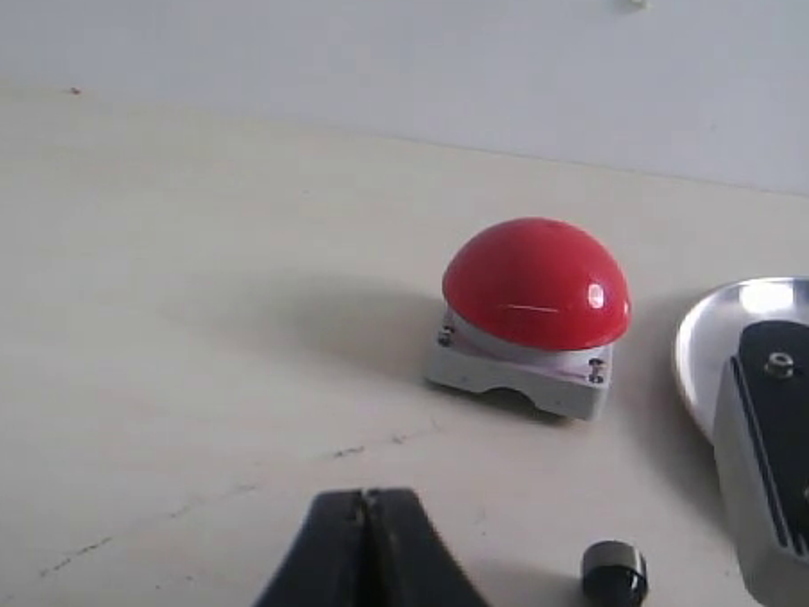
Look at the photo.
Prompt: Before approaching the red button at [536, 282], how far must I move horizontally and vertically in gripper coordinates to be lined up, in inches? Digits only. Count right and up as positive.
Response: (+3.3, -2.2)

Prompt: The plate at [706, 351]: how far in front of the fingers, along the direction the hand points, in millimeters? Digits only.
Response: 343

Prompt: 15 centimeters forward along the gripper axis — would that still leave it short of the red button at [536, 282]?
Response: yes

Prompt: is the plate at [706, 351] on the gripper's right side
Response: yes

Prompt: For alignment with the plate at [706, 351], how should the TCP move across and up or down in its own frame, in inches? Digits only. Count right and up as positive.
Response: (+7.5, -4.4)

